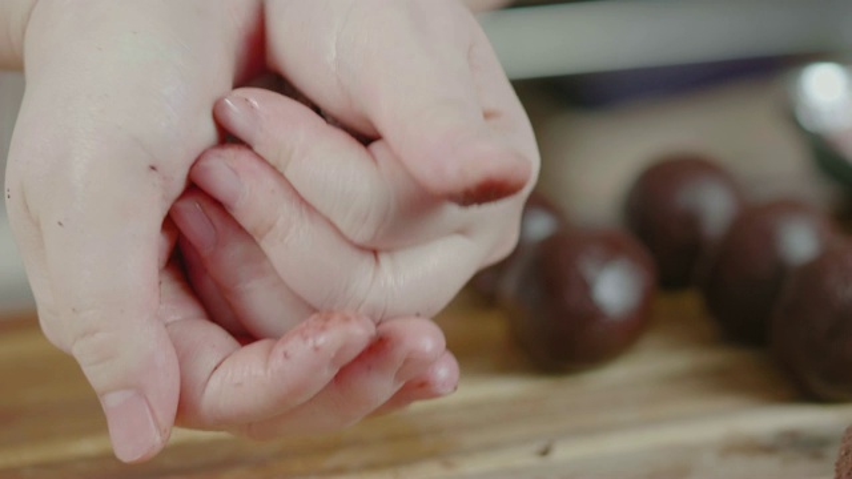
the chocolate dough ball at pixel x=579, y=298 width, estimated: 31 millimetres
